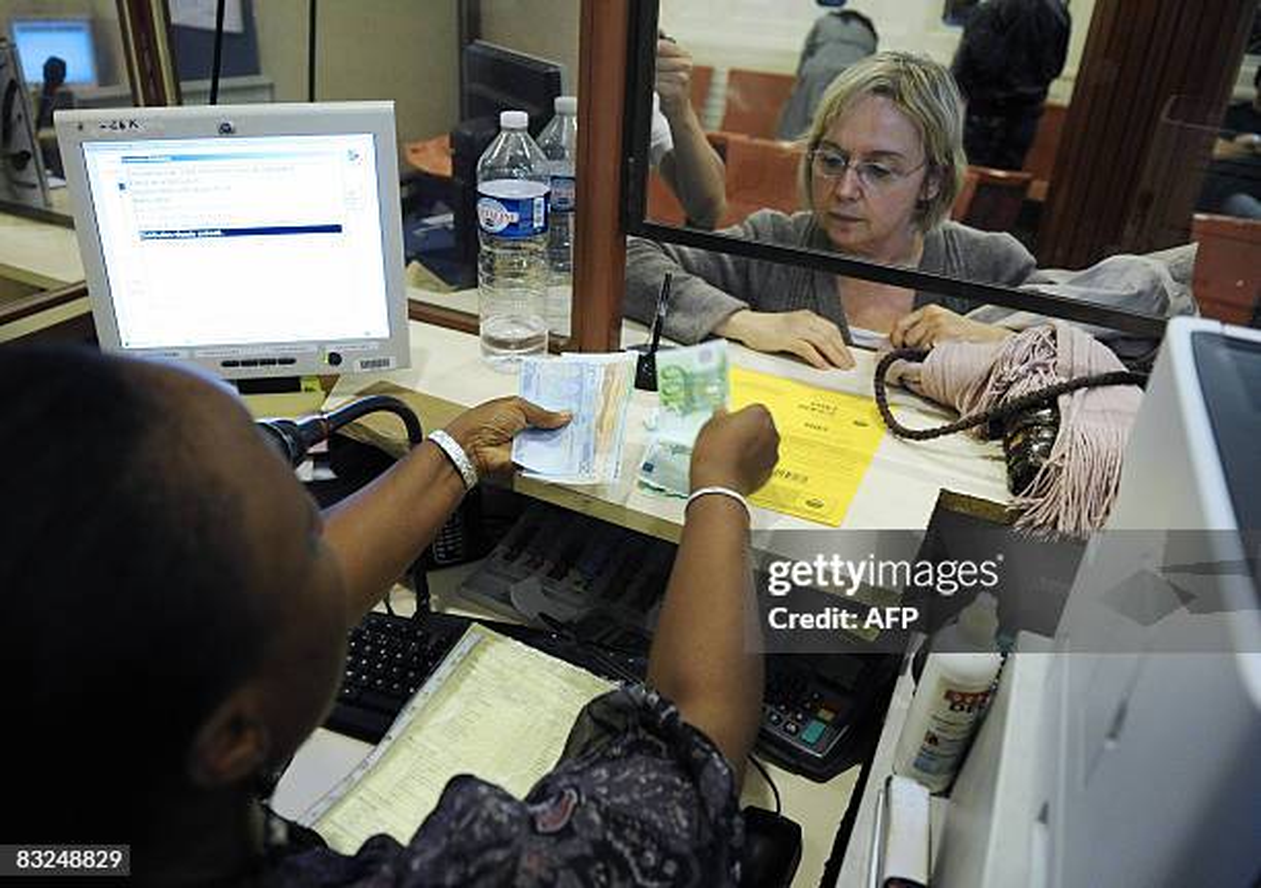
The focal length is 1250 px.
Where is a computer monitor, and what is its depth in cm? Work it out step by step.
Pixel: (242, 233)
Opposite edges: (69, 184), (402, 279)
Apparent size = √((402 - 69)² + (279 - 184)²) = 346 px
Real size ≈ 36.5 cm
Depth = focal length × real size / apparent size = 1250 × 36.5 / 346 = 131.9 cm
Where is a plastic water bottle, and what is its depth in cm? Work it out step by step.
Pixel: (512, 246)
Opposite edges: (512, 369), (514, 112)
Apparent size = √((514 - 512)² + (369 - 112)²) = 257 px
Real size ≈ 30.3 cm
Depth = focal length × real size / apparent size = 1250 × 30.3 / 257 = 147.4 cm
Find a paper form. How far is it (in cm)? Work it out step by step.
Pixel: (460, 736)
Opposite edges: (320, 831), (575, 666)
Apparent size = √((575 - 320)² + (831 - 666)²) = 304 px
Real size ≈ 28.6 cm
Depth = focal length × real size / apparent size = 1250 × 28.6 / 304 = 117.6 cm
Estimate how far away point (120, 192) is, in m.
1.28
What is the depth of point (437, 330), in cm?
153.2
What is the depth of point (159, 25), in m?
1.60
